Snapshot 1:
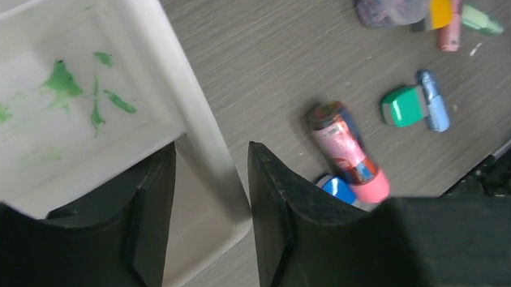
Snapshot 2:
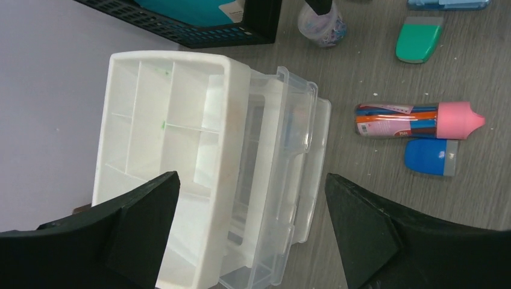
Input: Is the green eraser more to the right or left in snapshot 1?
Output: right
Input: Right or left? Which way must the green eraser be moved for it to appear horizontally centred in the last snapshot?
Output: left
